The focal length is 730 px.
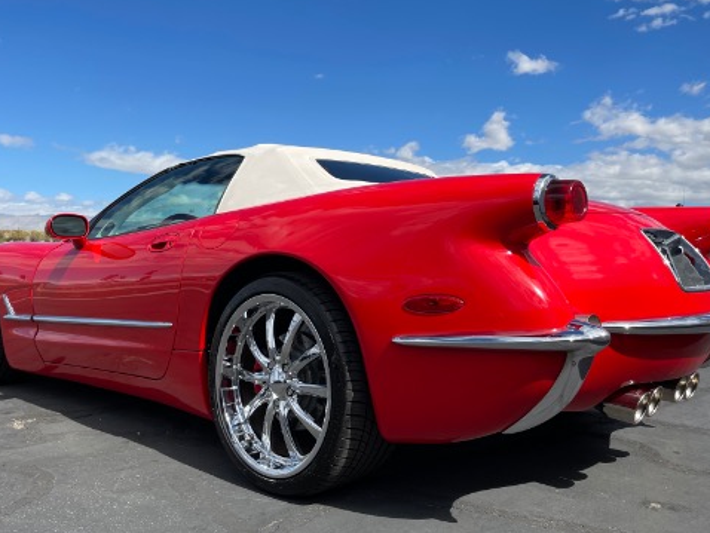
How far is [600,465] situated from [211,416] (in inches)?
63.2

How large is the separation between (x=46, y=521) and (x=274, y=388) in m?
0.86

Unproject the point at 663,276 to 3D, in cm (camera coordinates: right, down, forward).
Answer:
(115, 4, 273)

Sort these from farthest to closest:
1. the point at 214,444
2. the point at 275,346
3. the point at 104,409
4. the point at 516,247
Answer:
the point at 104,409, the point at 214,444, the point at 275,346, the point at 516,247

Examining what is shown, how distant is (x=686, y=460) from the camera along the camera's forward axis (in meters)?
3.12

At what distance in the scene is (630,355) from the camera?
2489 mm

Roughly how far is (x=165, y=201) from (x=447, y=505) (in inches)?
81.4

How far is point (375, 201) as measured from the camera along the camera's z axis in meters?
2.47

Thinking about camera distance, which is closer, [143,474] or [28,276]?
[143,474]

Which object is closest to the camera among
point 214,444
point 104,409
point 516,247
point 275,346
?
point 516,247

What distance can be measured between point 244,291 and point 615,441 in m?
1.88

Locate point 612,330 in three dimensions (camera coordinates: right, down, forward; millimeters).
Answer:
(849, 210, 2412)

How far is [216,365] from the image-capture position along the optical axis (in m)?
2.88

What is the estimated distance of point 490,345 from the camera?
7.13 feet

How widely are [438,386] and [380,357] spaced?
0.21 m

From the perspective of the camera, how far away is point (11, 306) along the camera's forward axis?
436 cm

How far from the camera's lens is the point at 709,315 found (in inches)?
109

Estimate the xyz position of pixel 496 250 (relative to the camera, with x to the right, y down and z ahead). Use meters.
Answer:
(0.44, -0.05, 2.27)

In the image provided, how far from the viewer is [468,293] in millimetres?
2241

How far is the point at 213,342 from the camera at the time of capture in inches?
114

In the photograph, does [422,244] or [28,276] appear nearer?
[422,244]

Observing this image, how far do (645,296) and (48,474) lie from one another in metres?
2.36

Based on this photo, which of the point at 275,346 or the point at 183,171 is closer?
the point at 275,346
